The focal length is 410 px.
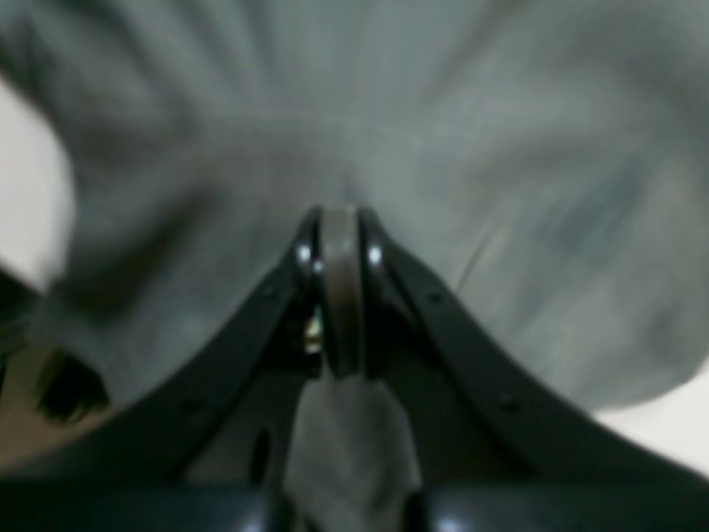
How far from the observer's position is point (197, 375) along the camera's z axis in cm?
6.3

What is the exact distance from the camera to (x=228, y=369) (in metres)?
0.06

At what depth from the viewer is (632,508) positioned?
37 mm

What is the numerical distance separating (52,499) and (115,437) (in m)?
0.01

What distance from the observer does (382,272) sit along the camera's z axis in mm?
92

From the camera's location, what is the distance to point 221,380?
6.2cm

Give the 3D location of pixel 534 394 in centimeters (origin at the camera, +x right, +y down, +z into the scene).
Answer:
(2.6, 1.9, 5.9)

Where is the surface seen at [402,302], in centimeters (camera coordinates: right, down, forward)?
(1.0, 0.8, 8.4)

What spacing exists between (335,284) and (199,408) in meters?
0.04

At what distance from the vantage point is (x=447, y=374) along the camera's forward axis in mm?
65

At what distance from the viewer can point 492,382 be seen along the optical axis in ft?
0.20

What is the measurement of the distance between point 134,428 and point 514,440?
0.05 metres

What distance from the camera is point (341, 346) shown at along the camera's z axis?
98mm

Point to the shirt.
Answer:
[470, 134]
